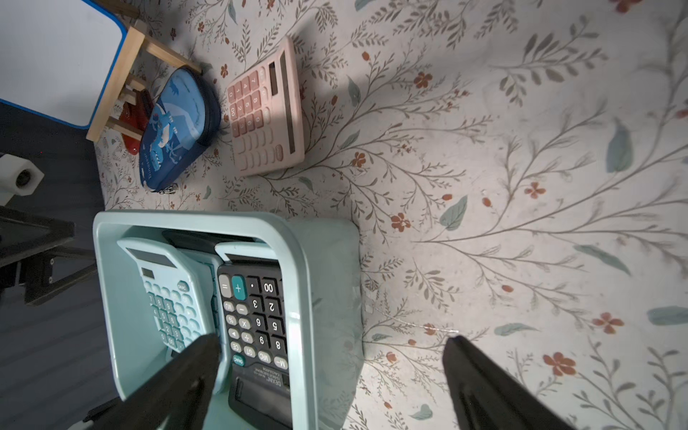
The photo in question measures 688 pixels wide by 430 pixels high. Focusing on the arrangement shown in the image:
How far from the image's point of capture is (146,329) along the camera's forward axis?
30.7 centimetres

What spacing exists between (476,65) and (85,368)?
942mm

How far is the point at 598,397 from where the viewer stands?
0.193m

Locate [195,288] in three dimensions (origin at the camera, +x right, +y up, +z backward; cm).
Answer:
(-13.8, -7.3, -24.2)

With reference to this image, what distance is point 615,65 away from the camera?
17.1cm

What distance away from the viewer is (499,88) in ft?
0.670

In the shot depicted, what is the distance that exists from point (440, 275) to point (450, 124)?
13.7 centimetres

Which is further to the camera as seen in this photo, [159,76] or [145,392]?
[159,76]

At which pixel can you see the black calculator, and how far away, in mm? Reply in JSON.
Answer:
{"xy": [256, 316], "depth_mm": 235}

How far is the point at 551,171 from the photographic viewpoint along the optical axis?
0.634ft

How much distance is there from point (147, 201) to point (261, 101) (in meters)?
0.372

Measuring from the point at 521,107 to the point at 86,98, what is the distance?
0.537 metres

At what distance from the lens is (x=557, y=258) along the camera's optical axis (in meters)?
0.196

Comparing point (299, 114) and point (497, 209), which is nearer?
point (497, 209)

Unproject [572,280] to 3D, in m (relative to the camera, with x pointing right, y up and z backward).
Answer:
(0.192, -0.052, -0.193)

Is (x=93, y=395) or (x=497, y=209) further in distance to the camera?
(x=93, y=395)

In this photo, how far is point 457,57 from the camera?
0.217m

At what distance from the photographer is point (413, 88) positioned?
0.236 m
